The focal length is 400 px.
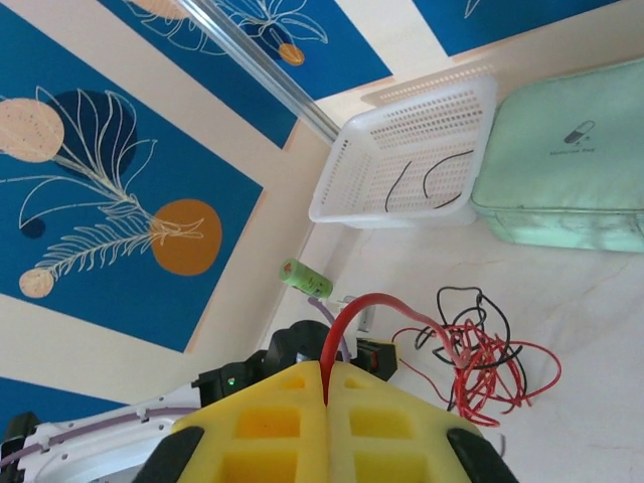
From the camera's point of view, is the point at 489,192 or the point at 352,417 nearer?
the point at 352,417

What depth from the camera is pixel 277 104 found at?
955mm

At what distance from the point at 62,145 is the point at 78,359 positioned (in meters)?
0.383

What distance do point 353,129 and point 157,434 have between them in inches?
26.50

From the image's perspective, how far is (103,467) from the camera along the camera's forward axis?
15.83 inches

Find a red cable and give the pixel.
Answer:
(352,312)

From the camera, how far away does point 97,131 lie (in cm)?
71.0

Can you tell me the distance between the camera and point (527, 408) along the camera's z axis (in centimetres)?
47.6

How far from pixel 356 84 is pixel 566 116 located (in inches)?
17.75

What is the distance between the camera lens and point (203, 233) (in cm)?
85.3

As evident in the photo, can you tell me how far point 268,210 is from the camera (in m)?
0.956

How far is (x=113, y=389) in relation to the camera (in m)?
0.754

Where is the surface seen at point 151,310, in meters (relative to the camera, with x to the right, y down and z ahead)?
(-0.338, 0.138, 0.790)

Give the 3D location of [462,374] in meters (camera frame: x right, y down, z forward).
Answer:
(0.180, 0.169, 0.498)

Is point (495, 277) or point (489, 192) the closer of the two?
point (489, 192)

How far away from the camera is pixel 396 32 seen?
0.690 meters

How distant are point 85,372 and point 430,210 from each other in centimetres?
67.5

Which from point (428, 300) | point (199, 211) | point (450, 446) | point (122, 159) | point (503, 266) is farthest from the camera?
point (199, 211)
